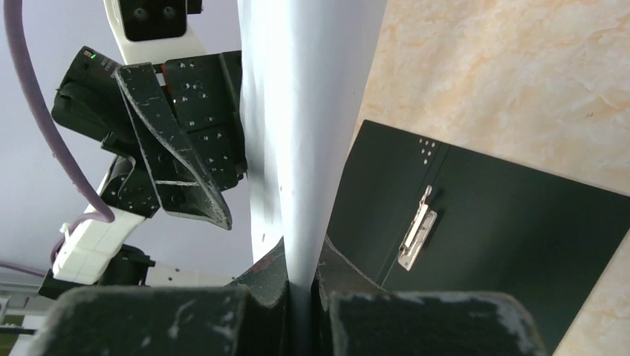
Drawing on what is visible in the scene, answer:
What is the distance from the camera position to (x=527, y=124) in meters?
0.40

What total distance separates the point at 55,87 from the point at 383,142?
26.03 inches

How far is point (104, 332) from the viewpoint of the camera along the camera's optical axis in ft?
0.10

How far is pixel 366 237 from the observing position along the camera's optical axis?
606 mm

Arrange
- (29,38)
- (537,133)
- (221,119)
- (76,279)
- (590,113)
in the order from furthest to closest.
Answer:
(29,38) > (76,279) > (537,133) > (590,113) > (221,119)

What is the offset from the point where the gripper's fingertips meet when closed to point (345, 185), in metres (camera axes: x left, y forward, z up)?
(-0.071, 0.561, 0.010)

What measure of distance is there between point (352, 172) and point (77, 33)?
0.61 meters

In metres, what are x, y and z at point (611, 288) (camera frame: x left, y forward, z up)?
(-0.276, 0.296, -0.101)

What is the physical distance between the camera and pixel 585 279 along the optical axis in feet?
1.03

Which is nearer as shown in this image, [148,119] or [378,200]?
[148,119]

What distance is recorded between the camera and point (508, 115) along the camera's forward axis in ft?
1.40

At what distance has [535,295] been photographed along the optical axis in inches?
13.62

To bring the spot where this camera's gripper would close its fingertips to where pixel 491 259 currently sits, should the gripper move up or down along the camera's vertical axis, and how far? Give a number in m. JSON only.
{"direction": "down", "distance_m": 0.078}

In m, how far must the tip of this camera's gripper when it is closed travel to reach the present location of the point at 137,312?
0.12

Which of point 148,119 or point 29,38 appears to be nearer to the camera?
point 148,119

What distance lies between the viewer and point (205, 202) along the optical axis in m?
0.20

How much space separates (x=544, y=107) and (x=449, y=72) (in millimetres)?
184

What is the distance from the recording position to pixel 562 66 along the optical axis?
38.6 centimetres

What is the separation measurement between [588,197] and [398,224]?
26.4 cm

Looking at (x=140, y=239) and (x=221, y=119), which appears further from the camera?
(x=140, y=239)

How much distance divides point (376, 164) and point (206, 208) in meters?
0.48

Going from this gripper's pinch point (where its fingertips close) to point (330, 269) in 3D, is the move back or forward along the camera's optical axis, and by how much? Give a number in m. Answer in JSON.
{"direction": "back", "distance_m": 0.062}

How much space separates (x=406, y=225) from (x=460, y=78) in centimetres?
25.3

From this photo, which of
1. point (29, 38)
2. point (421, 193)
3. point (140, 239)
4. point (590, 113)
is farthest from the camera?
point (140, 239)

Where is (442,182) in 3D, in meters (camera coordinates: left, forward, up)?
(-0.195, 0.491, -0.004)

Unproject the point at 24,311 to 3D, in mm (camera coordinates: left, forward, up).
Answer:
(669, 732, -302)

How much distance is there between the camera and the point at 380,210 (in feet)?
1.95
